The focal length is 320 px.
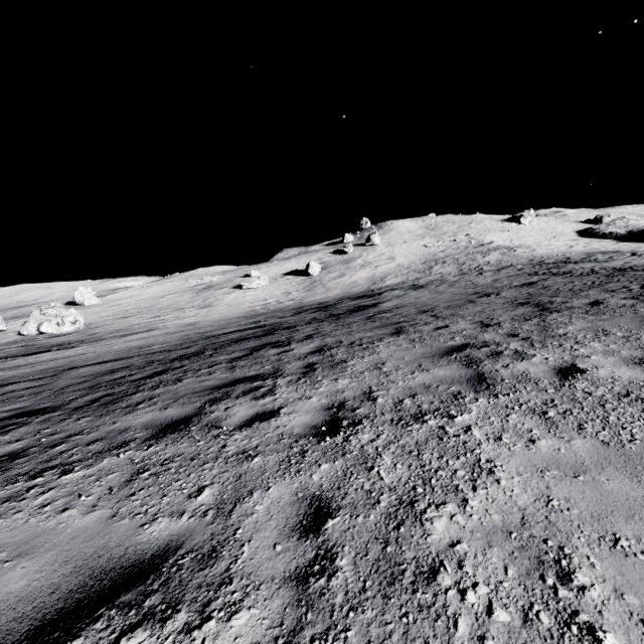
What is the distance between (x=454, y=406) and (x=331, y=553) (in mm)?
2328

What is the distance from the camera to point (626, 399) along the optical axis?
3.38 metres

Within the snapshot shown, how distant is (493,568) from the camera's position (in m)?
1.78

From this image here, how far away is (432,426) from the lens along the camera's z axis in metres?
3.35

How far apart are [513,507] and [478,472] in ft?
1.30

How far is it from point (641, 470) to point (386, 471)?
1837 mm

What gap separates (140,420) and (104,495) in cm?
187

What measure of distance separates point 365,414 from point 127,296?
177ft

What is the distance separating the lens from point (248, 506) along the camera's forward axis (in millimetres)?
2516

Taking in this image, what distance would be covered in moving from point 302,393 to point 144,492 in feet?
7.84

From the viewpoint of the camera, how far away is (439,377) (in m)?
4.70

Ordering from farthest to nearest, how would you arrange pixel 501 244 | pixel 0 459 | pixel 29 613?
pixel 501 244 > pixel 0 459 > pixel 29 613

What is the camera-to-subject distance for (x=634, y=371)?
403cm

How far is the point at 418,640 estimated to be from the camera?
1.49 metres

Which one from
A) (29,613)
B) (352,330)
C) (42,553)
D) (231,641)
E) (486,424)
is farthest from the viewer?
(352,330)

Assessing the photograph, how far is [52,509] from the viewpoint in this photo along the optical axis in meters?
2.79

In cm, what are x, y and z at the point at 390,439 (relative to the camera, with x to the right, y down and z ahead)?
(69, 117, 321)

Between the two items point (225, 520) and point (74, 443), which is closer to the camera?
point (225, 520)

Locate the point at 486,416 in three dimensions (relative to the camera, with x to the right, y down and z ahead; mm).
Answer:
(1742, 996, 3410)

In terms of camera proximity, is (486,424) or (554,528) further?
(486,424)

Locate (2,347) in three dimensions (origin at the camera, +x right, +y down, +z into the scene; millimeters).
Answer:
(-25285, 2031, 25484)

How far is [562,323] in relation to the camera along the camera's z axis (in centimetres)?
687

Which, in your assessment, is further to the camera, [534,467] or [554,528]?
[534,467]
